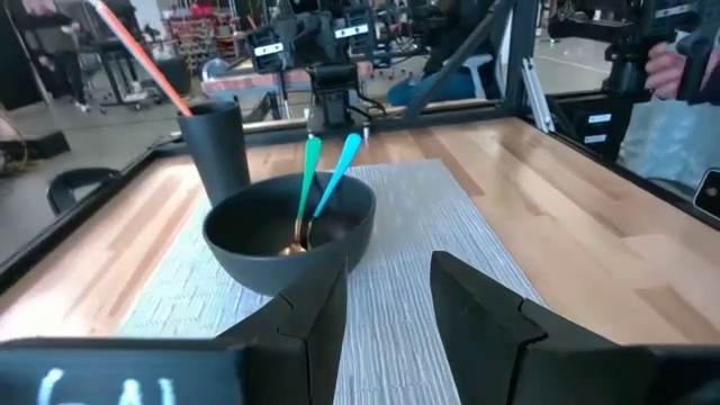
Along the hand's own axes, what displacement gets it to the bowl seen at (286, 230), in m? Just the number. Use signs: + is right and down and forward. [-0.093, 0.103, 0.262]
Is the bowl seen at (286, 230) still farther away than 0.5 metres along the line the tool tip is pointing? no
